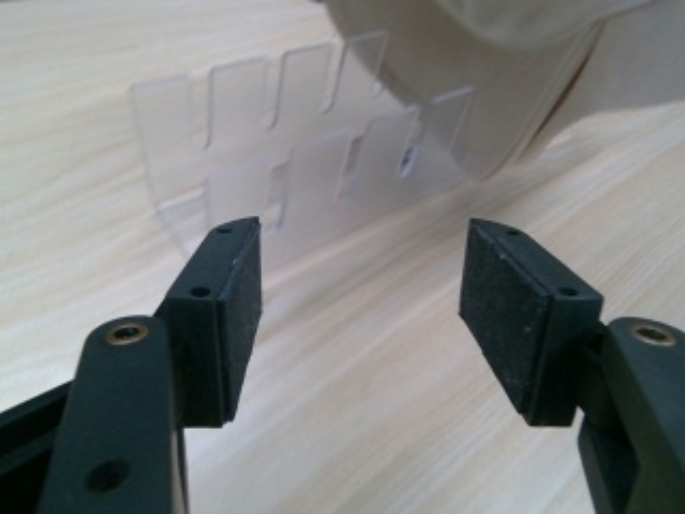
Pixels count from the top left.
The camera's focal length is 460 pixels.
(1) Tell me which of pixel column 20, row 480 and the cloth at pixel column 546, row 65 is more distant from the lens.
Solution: cloth at pixel column 546, row 65
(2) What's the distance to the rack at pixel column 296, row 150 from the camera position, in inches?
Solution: 6.8
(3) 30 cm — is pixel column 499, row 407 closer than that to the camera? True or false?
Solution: True
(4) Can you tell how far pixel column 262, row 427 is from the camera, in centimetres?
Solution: 17.2
